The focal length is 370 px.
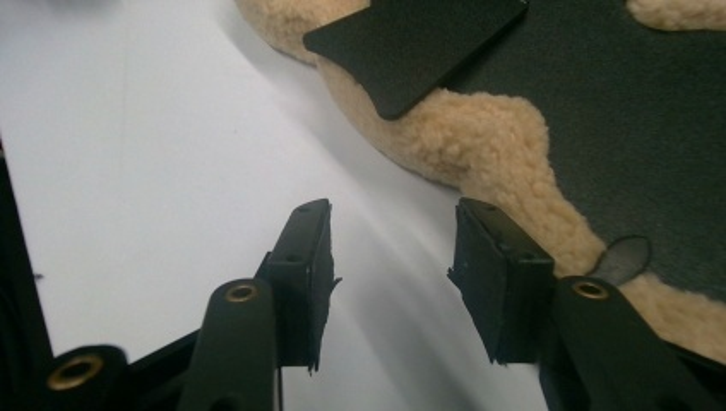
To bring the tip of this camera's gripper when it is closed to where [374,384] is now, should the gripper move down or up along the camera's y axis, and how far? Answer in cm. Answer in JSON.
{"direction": "down", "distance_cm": 4.6}

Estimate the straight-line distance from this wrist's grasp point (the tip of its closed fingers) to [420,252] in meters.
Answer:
0.019

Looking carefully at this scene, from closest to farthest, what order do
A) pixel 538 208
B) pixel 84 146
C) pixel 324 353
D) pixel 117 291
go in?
pixel 538 208, pixel 324 353, pixel 117 291, pixel 84 146

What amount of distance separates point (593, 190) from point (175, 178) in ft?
0.515

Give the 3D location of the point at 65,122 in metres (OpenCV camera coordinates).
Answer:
(-0.149, -0.041, 0.185)

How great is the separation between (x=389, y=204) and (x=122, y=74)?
165 millimetres

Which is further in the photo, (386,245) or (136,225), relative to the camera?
(136,225)

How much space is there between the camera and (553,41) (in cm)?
14.0

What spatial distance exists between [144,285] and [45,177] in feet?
0.278

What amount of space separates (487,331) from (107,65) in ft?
0.755

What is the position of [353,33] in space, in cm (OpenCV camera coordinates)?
(-0.3, -6.6, 14.3)

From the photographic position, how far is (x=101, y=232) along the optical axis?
15.0 cm

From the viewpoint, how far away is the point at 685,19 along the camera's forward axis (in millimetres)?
132

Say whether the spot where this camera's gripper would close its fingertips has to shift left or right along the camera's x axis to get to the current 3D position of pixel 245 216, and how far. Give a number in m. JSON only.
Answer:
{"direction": "left", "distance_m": 0.054}

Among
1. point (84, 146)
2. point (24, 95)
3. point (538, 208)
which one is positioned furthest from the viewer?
point (24, 95)

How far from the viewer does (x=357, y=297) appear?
0.122 m

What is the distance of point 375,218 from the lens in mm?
134

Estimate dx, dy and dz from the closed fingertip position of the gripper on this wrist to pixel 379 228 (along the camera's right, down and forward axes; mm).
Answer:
(-3, 2, 19)

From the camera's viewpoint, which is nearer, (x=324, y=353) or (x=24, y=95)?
(x=324, y=353)

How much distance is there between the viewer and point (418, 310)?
0.117 meters

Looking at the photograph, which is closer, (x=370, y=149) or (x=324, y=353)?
(x=324, y=353)

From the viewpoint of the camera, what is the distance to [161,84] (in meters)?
0.187

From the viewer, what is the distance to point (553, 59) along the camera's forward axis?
13.7 centimetres

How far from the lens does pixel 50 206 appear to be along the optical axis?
0.529ft

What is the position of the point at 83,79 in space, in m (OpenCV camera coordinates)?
(-0.151, -0.068, 0.199)
